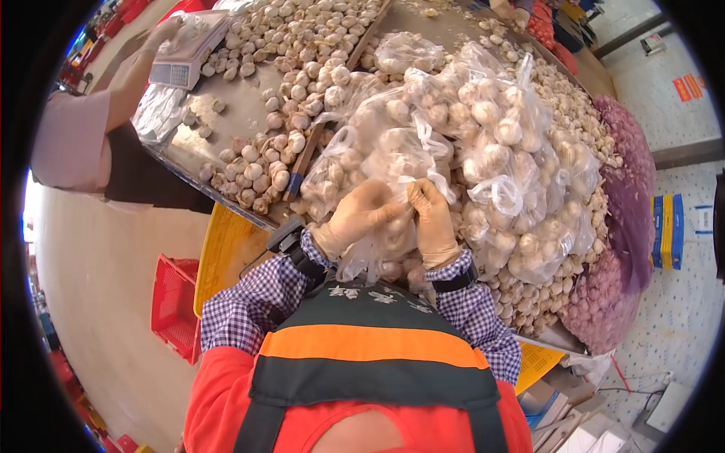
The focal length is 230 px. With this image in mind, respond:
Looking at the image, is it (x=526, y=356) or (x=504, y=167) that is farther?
(x=526, y=356)

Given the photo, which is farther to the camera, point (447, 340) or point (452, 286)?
point (452, 286)

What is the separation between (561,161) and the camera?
385 millimetres

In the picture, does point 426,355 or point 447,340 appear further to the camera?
point 447,340

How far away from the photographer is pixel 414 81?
1.247ft

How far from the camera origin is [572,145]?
1.186 feet

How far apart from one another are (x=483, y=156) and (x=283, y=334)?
0.397m

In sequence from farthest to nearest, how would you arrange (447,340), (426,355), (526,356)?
(526,356), (447,340), (426,355)

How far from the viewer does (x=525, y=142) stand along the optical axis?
347 millimetres

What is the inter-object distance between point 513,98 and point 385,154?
0.273m

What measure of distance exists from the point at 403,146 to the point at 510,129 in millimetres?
204

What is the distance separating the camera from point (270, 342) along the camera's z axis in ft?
0.672

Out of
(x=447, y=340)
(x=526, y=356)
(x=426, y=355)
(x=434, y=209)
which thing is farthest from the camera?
(x=526, y=356)

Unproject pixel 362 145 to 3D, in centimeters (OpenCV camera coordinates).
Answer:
(-4.0, -18.3, 50.6)

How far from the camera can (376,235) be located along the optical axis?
404 mm

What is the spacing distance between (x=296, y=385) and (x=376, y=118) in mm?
443

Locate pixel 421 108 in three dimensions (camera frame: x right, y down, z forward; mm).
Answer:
(77, -221, 393)

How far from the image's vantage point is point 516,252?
16.24 inches

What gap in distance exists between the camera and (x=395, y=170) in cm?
41.3

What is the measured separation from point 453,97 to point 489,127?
4.01 inches

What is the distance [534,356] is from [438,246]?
43.07 inches

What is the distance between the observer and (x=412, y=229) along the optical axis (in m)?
0.400

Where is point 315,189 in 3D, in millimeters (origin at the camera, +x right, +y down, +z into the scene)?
(-138, -79, 477)
